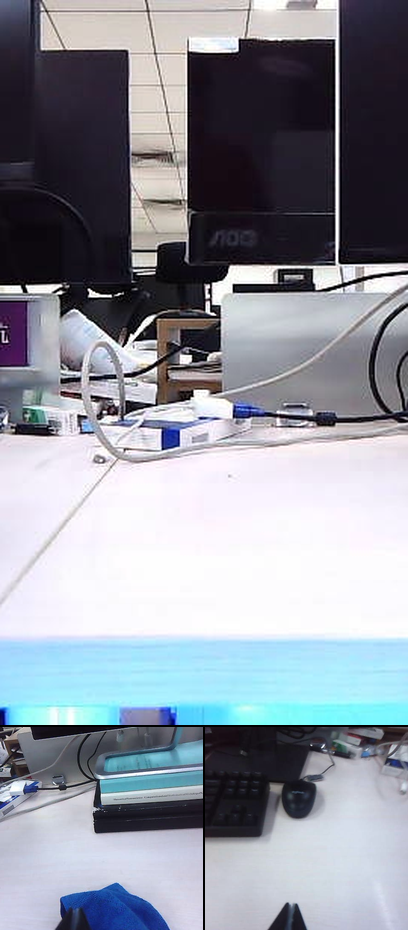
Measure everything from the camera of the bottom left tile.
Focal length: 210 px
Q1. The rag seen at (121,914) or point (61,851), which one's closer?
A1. rag seen at (121,914)

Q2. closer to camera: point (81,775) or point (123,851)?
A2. point (123,851)

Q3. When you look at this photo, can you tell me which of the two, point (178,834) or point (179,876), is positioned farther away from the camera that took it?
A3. point (178,834)

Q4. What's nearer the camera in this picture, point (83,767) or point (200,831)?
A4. point (200,831)

